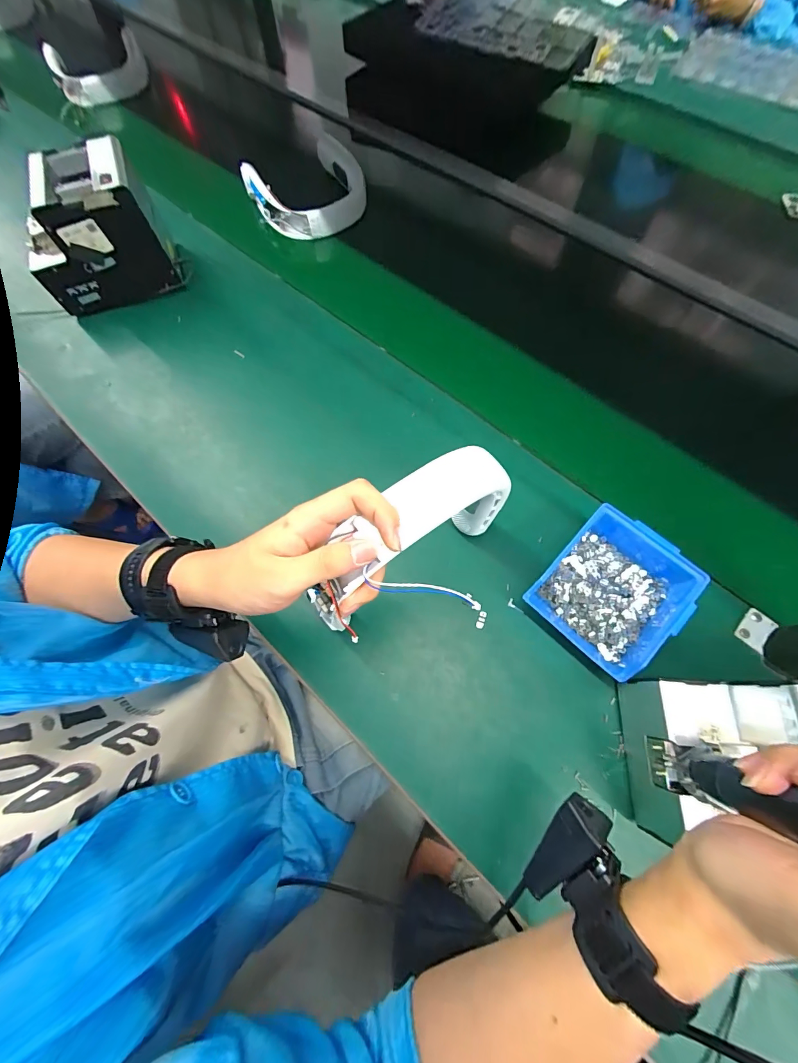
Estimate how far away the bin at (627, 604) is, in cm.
40.6
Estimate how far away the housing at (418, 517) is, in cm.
34.7
